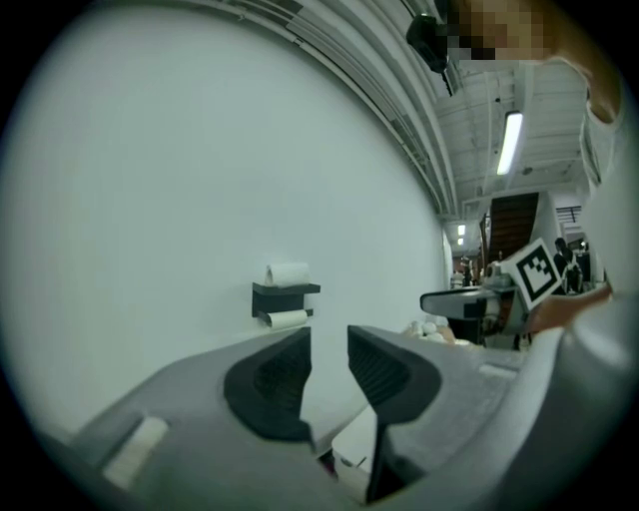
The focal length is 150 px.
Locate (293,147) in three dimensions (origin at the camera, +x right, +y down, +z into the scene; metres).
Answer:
(-0.106, -0.393, 0.484)

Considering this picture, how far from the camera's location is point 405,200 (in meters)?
1.32

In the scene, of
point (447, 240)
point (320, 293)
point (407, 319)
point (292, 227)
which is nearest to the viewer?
point (292, 227)

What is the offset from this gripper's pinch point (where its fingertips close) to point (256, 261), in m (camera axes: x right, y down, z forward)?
(-0.184, -0.030, 0.273)

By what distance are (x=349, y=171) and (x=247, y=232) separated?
0.60 m

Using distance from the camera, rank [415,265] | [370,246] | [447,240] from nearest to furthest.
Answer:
[370,246] < [415,265] < [447,240]

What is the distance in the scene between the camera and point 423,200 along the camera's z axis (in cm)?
202.5

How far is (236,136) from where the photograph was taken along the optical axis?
0.35 metres

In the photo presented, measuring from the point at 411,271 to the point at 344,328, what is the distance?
1.01m

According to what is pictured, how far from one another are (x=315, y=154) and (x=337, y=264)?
46.8 cm

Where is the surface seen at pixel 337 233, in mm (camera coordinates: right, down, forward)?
(66, -84, 609)

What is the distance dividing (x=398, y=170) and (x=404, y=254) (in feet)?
2.83

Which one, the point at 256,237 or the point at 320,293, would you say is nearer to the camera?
the point at 256,237

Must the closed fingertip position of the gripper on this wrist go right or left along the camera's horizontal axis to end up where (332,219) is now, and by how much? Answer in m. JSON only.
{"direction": "right", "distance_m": 0.037}

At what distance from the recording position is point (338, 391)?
1.772 ft

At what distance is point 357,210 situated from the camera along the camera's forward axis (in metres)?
0.72

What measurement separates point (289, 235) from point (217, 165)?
0.935ft

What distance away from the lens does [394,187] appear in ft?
3.76

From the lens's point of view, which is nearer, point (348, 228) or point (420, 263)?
point (348, 228)

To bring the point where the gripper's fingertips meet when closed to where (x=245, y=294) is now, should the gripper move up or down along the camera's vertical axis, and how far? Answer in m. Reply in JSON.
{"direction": "down", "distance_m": 0.053}

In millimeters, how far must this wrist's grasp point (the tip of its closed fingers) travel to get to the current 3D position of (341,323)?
539

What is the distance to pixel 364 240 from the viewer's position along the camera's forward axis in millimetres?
740

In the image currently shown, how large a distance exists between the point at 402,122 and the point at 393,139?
30.2 centimetres

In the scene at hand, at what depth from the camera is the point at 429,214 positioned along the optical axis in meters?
2.26

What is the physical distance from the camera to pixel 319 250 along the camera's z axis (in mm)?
539

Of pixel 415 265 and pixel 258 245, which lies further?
pixel 415 265

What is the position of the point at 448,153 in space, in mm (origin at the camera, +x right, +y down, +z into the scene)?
(1510, -1196, 1272)
